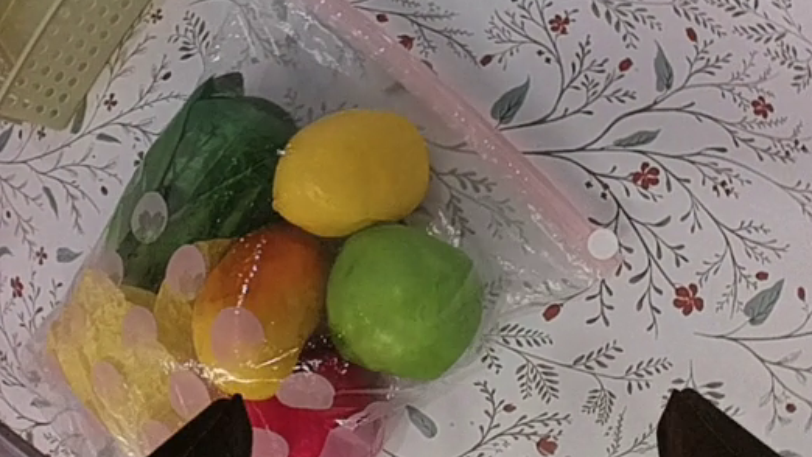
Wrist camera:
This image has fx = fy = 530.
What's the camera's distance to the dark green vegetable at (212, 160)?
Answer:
24.0 cm
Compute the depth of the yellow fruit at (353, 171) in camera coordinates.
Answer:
24.5 cm
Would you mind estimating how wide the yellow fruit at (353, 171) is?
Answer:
7.6 cm
